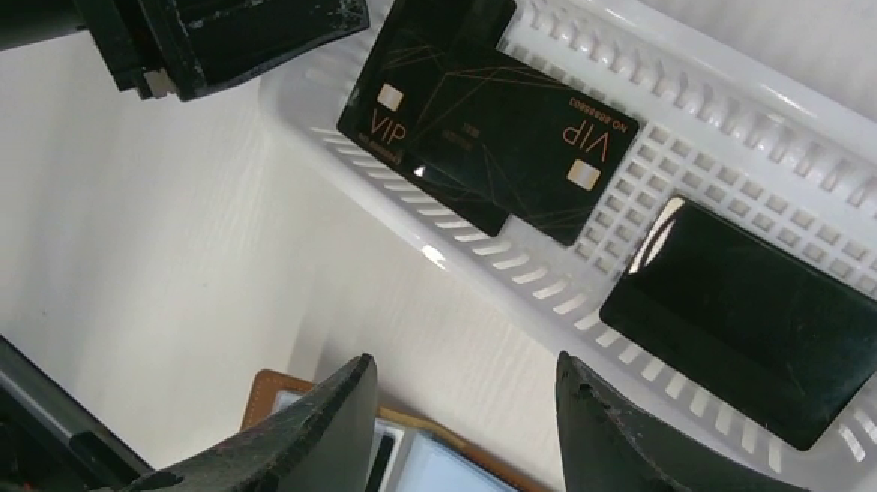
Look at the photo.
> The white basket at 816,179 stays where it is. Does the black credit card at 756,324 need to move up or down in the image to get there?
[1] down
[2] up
2
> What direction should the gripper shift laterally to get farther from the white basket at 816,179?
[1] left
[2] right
1
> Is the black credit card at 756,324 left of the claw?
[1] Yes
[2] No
2
